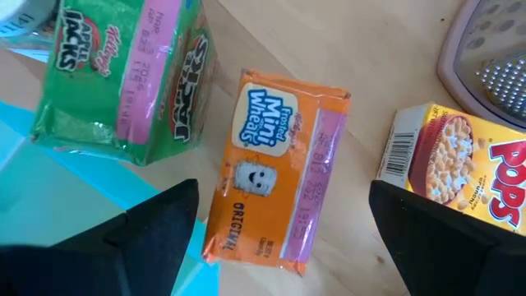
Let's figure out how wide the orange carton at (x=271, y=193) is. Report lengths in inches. The real width of the orange carton at (x=271, y=193) is roughly 1.5 in.
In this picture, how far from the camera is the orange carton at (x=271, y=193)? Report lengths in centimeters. The depth of the orange carton at (x=271, y=193) is 9.1 cm.
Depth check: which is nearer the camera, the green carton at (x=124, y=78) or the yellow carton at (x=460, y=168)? The nearer to the camera, of the green carton at (x=124, y=78) and the yellow carton at (x=460, y=168), is the green carton.
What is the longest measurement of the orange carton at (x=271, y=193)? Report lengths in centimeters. The longest side of the orange carton at (x=271, y=193) is approximately 6.5 cm.
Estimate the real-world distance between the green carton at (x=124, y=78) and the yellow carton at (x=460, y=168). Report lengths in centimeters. The actual distance between the green carton at (x=124, y=78) and the yellow carton at (x=460, y=168) is close to 20.4 cm.
